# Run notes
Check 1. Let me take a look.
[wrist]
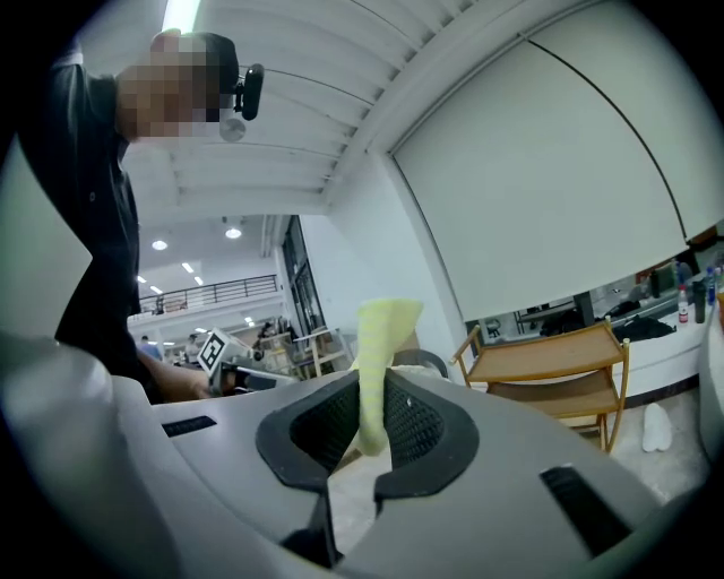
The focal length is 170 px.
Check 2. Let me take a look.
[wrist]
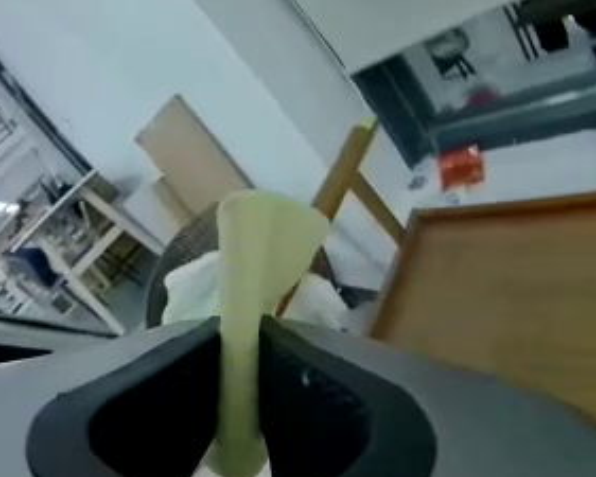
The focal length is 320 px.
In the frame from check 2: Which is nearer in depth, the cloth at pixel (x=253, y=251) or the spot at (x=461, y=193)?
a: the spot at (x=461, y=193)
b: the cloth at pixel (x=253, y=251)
b
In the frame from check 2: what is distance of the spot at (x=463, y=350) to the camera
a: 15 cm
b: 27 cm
b
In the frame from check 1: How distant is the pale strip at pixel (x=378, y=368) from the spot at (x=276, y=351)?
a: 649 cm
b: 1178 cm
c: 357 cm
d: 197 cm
c
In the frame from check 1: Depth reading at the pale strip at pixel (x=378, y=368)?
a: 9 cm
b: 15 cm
a
